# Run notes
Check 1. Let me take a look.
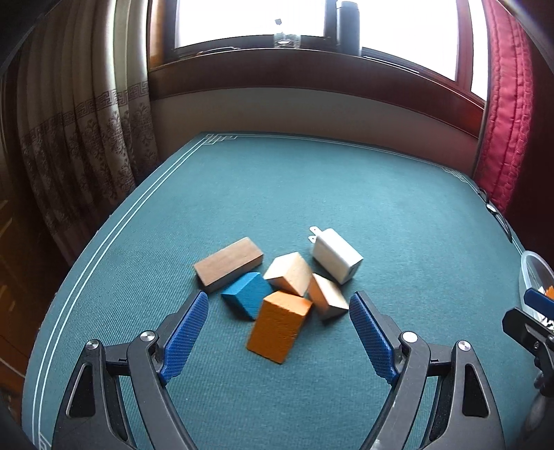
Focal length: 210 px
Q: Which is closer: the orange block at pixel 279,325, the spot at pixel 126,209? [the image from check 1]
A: the orange block at pixel 279,325
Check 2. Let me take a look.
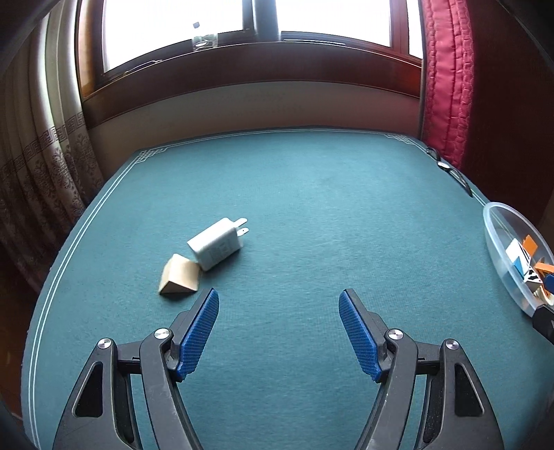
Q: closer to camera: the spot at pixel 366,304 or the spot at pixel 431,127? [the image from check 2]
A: the spot at pixel 366,304
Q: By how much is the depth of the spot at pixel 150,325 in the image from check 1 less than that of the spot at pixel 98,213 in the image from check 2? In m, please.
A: 0.118 meters
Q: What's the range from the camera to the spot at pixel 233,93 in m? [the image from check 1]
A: around 0.478 meters
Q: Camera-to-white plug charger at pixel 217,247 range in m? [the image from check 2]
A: around 0.179 meters
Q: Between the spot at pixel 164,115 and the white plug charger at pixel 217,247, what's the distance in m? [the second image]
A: around 0.505 meters
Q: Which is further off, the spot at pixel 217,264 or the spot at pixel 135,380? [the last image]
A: the spot at pixel 217,264
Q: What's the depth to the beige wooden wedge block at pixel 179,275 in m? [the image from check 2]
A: around 0.167 meters
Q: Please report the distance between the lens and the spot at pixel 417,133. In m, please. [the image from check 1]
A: around 0.456 meters
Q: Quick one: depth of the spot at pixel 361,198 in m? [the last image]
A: around 0.259 meters
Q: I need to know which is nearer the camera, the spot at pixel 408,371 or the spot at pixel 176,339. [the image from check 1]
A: the spot at pixel 408,371
